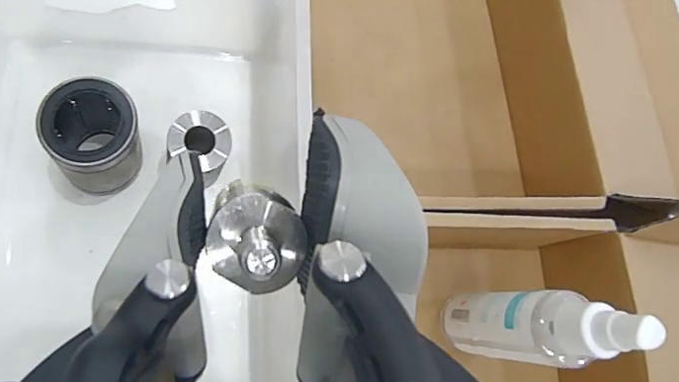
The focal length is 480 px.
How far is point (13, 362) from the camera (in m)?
0.269
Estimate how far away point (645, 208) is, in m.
0.299
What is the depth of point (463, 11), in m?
0.410
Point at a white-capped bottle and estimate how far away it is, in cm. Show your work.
Pixel: (558, 328)
Endpoints: (549, 364), (558, 290)
Size in the image = √((558 - 549)² + (364 - 290)²) = 75 px
True size ≈ 3.8 cm
Distance = focal length · true size / size in the image = 480 · 3.8 / 75 = 24.3 cm
